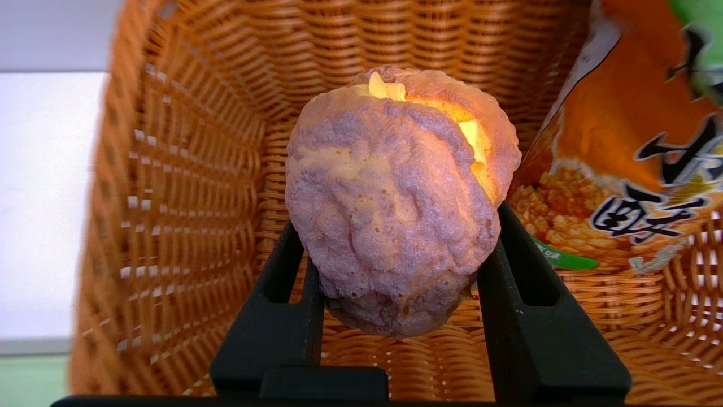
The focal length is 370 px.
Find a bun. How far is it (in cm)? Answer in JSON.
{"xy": [396, 197], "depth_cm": 8.3}
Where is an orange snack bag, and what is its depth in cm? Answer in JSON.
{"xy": [632, 169], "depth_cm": 12.2}
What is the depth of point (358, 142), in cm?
8.7
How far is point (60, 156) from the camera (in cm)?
21.5
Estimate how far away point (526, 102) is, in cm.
20.1
